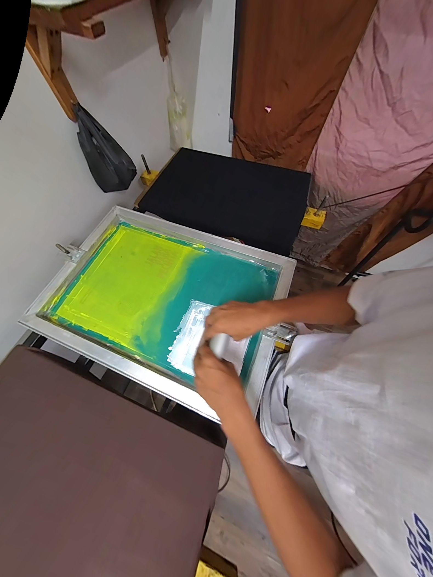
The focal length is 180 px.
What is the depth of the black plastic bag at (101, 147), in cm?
63.4
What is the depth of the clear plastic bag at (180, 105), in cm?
88.8
